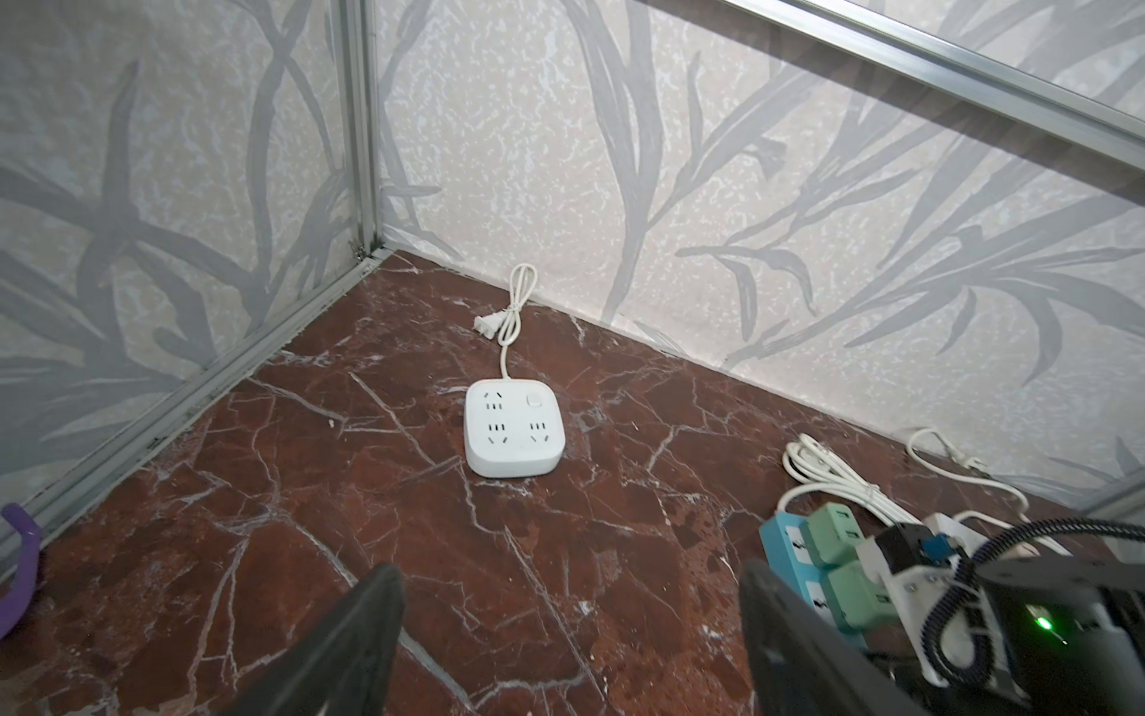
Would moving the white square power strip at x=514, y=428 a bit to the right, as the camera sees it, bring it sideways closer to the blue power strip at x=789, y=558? yes
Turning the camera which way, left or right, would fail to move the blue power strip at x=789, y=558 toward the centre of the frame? left
